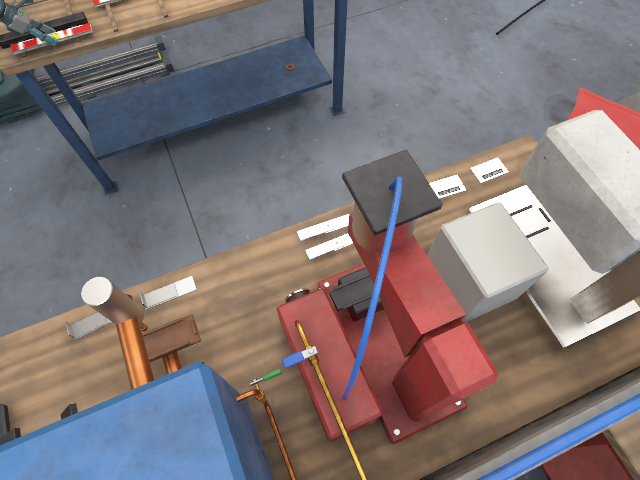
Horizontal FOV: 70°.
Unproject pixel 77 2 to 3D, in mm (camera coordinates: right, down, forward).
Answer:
(-940, -921, 1761)

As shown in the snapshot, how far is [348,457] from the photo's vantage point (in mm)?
1033

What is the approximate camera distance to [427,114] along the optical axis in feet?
8.553

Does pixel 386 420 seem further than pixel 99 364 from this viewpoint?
No

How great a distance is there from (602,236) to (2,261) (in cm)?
248.4

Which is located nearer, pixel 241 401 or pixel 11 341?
pixel 241 401

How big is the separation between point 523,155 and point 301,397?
3.233 feet

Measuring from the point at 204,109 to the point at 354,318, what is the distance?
1.652m

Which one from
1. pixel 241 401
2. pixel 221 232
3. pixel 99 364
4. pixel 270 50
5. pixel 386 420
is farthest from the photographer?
pixel 270 50

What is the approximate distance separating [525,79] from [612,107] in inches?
54.01

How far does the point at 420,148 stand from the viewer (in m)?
2.498

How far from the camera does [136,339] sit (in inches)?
32.32

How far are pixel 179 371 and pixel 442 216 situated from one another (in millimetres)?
874

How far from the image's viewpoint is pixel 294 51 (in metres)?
2.537

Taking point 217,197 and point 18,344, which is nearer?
point 18,344

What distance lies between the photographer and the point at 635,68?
2756 mm

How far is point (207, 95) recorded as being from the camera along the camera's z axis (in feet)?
7.854

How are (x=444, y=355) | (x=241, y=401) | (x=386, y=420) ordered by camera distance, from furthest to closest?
(x=386, y=420) → (x=241, y=401) → (x=444, y=355)

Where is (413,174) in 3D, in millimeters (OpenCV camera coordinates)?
(152, -106, 737)

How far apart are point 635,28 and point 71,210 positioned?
3566 millimetres

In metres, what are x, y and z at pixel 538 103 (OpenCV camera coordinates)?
(1.269, -0.793, 2.637)

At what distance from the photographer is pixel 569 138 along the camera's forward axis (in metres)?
0.937

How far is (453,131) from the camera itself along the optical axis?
100.36 inches
